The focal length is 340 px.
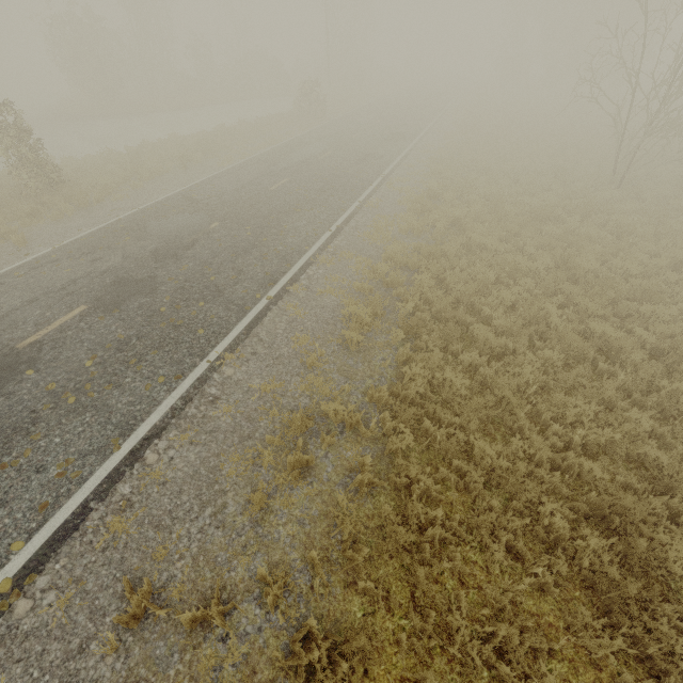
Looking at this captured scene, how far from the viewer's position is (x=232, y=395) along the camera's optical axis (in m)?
6.44

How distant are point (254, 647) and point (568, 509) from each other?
4394 millimetres

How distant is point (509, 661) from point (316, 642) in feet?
7.30

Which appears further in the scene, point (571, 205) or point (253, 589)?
point (571, 205)

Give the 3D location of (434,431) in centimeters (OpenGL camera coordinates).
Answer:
(160, -154, -585)

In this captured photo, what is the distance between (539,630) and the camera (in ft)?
13.2

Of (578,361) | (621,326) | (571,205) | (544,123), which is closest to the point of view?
(578,361)

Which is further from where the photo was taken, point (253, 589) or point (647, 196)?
point (647, 196)

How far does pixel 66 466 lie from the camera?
5137mm

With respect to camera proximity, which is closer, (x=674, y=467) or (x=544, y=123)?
(x=674, y=467)

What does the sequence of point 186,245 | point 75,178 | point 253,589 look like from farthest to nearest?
point 75,178 → point 186,245 → point 253,589

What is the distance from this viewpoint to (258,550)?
14.9 ft

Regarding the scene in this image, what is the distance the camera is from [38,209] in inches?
480

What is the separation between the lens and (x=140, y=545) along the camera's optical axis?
179 inches

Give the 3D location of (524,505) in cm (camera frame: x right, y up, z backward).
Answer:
(279, -250, -521)

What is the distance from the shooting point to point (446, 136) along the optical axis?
2200 centimetres

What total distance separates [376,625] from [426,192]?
14.2 metres

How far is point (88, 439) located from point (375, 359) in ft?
17.2

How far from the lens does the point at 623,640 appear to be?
3.91 metres

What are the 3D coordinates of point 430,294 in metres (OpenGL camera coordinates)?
(2.20, 1.17, -8.45)

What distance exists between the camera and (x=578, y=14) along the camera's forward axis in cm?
3447

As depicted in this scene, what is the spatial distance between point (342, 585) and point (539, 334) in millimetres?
6724
